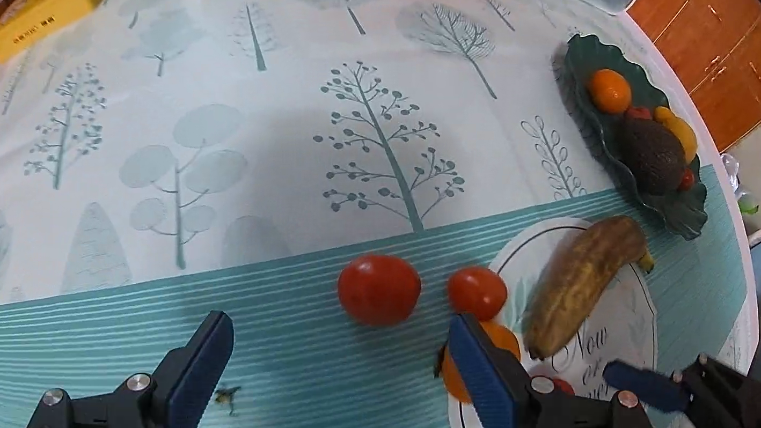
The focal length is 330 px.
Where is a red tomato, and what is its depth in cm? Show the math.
Pixel: (379, 288)
Edges: (337, 289), (420, 289)
Size in the image = 420 − 337 = 83 px
Actual size ≈ 3.7 cm
Depth = focal length × actual size / size in the image = 330 × 3.7 / 83 = 14.7 cm
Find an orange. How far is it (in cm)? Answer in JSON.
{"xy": [605, 93], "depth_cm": 20.3}
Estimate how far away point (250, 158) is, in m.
0.182
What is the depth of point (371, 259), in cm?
14.3
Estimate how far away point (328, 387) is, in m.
0.146
